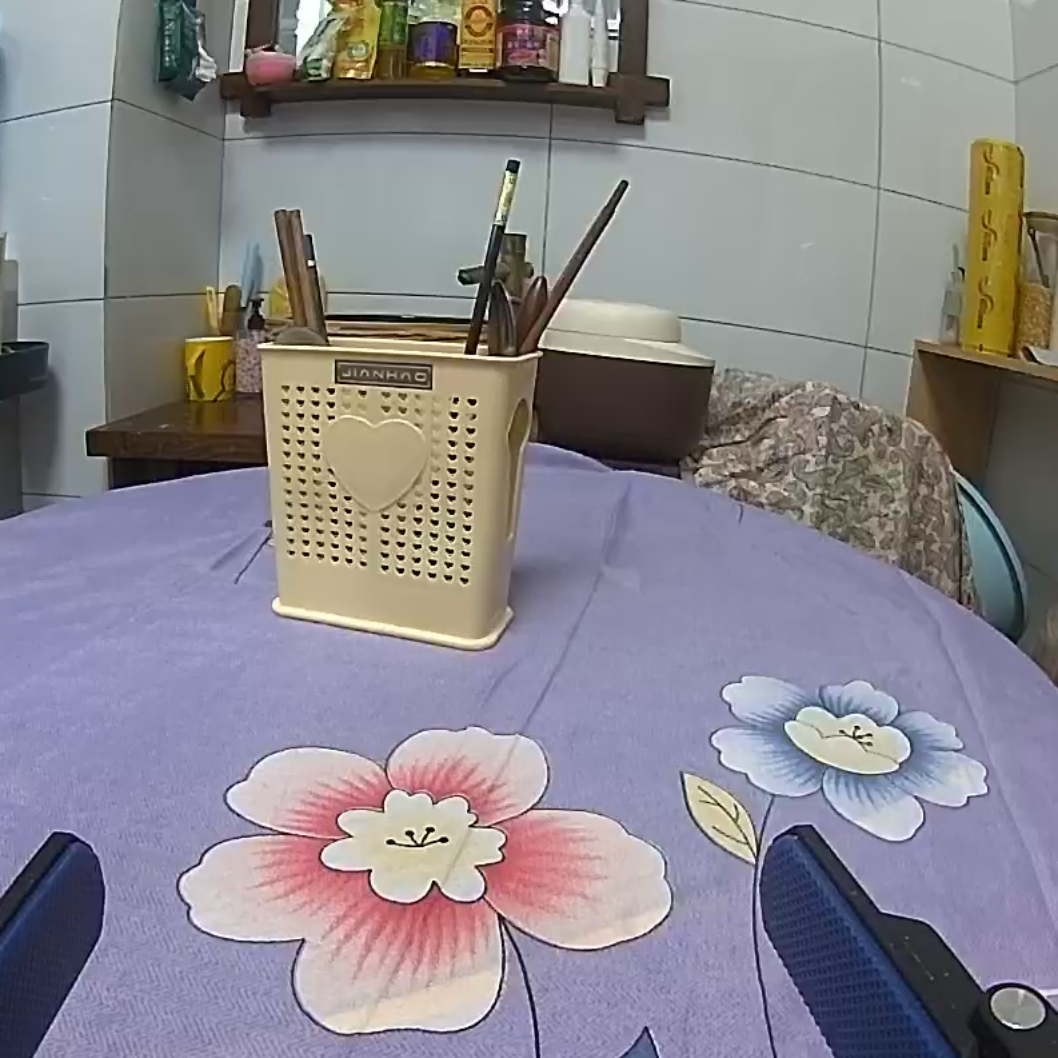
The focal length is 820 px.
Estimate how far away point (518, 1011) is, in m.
0.214
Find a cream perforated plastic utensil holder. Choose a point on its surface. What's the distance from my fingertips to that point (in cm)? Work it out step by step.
Where the fingertips would meet: pixel (438, 827), depth ≈ 12.9 cm
Cream perforated plastic utensil holder: pixel (398, 442), depth ≈ 41.0 cm
Ahead = object depth − fingertip depth = 41.0 − 12.9 = 28.1 cm
Right of the fingertips ≈ -1.8 cm
Down from the fingertips ≈ -11.7 cm
Distance = √(ahead² + right² + down²) = √(28.1² + (-1.8)² + (-11.7)²) = 30.5 cm
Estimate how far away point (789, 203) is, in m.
1.212
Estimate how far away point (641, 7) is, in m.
1.099
